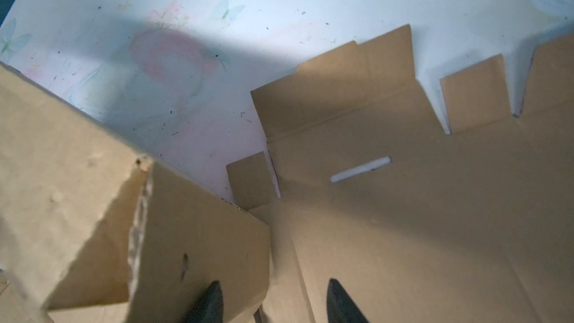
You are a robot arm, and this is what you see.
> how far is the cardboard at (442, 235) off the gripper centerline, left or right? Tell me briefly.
For the cardboard at (442, 235): 14.2 cm to the right.
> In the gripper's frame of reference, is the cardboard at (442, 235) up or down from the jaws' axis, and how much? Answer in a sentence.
The gripper's vertical error to the cardboard at (442, 235), expressed in its own frame, is 3.9 cm down.
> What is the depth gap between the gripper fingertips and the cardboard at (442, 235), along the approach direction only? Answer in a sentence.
That'd be 7.3 cm.
